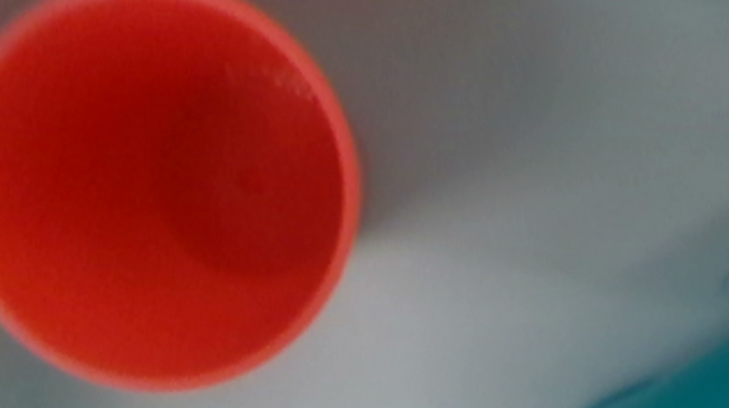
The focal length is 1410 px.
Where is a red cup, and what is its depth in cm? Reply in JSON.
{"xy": [152, 177], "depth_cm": 18.8}
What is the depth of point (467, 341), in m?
0.20
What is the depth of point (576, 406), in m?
0.20
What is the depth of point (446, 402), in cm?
19.9
